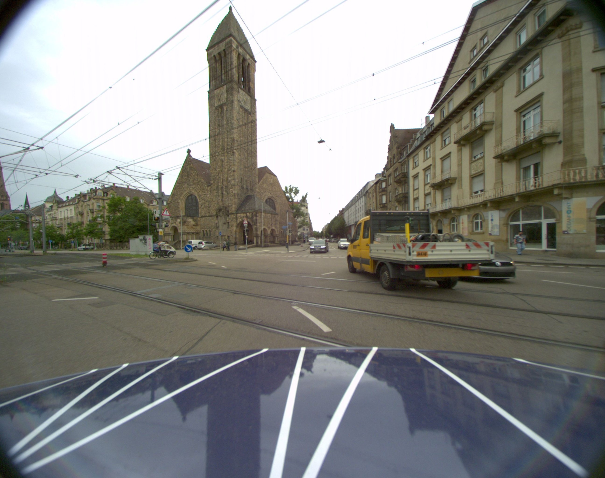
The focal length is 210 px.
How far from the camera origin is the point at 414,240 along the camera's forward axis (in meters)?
6.10

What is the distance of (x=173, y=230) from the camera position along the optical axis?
45880mm

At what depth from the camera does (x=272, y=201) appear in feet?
184

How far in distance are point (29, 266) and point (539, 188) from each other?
35394 mm

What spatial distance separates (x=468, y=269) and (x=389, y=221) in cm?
257

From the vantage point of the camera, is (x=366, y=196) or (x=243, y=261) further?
(x=366, y=196)

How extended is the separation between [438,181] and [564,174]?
1477 cm

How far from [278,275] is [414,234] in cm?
574

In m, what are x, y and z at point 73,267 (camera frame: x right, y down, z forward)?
(-14.90, 1.71, 13.76)

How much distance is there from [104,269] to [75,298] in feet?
24.7

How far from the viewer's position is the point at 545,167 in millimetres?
14879

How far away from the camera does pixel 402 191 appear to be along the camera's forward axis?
37.0 metres

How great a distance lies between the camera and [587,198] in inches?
512

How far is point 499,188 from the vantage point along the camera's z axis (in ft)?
57.4

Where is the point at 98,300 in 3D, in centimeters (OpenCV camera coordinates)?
(-579, 167, 599)

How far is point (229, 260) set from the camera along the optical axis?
17.0 m

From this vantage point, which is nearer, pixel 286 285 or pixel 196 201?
pixel 286 285

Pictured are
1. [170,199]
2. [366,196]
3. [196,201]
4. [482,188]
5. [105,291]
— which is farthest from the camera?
[366,196]

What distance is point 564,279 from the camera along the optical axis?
8.29 m

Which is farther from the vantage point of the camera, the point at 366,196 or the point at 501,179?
the point at 366,196

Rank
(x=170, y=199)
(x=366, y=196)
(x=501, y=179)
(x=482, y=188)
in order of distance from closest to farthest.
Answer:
(x=501, y=179) → (x=482, y=188) → (x=170, y=199) → (x=366, y=196)

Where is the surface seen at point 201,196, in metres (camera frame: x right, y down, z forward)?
(-22.19, -9.68, 45.94)

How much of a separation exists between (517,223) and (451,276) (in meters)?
18.5
